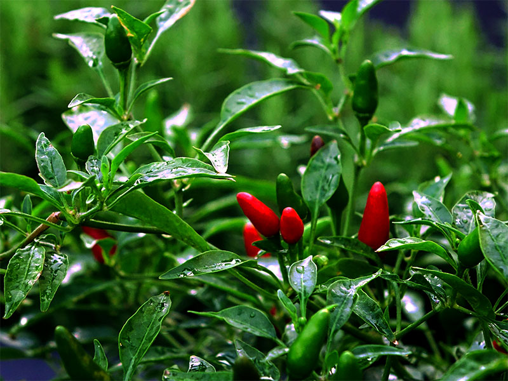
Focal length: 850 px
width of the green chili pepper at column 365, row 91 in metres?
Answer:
It's about 0.010 m across.
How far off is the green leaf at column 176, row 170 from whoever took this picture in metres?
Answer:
It's roughly 0.311 m from the lens.
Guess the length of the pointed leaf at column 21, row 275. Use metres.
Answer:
0.031 m, roughly.
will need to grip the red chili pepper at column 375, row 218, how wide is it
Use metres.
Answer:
I'd say 0.011 m.
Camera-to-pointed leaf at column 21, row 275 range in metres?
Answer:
That's 0.318 m.
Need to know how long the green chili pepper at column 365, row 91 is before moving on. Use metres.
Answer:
Maybe 0.027 m.
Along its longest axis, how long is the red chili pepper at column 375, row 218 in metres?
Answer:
0.028 m or so.
